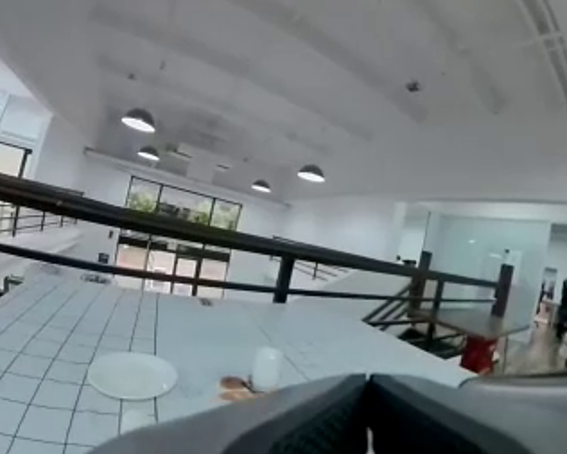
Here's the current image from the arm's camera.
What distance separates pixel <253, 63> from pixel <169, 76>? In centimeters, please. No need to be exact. 152cm
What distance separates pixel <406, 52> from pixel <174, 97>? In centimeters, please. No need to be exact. 386cm
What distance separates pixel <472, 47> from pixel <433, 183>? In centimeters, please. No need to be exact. 204cm
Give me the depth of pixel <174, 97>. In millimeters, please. 4656mm
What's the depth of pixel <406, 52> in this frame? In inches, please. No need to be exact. 109in
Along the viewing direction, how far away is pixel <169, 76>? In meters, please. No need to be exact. 4.27m
